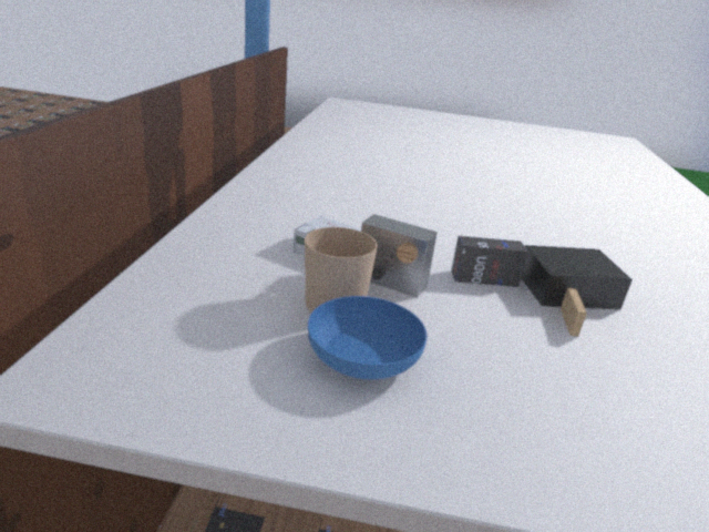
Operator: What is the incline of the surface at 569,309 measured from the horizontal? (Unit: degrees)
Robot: 89 deg
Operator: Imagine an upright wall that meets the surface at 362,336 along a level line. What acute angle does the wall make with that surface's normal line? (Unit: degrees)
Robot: 1 deg
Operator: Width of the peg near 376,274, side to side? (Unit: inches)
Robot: 0.7 inches
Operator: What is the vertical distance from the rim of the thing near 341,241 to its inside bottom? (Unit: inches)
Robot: 3.4 inches
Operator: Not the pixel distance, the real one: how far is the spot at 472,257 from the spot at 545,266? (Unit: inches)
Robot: 3.9 inches
